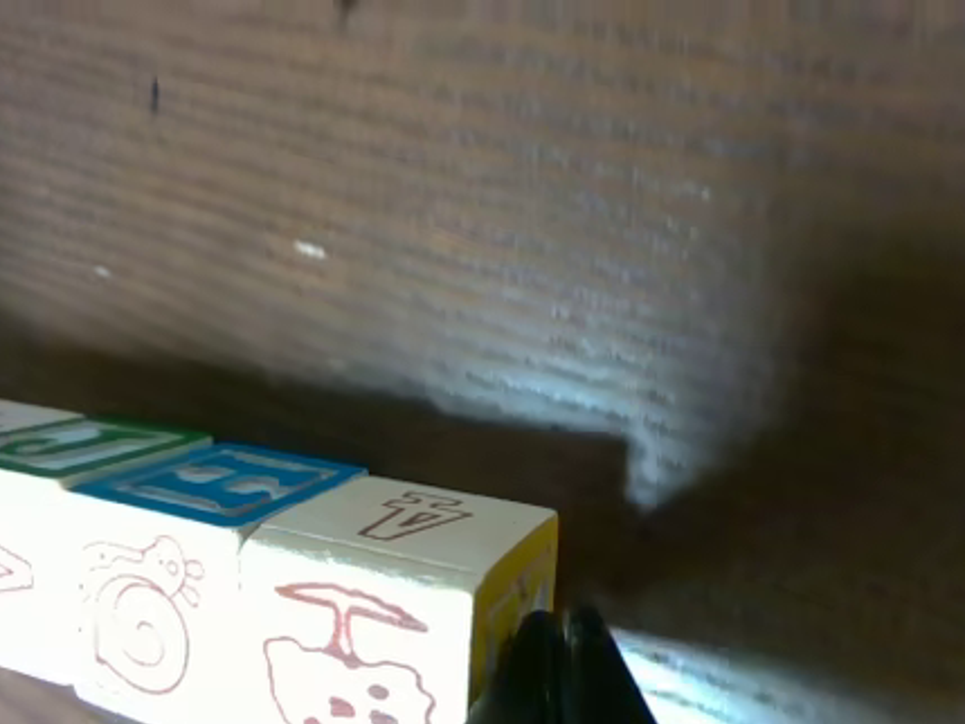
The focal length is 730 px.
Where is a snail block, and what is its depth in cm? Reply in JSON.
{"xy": [167, 518], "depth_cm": 8.9}
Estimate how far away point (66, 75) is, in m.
0.121
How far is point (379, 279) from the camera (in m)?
0.106
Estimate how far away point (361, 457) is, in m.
0.112
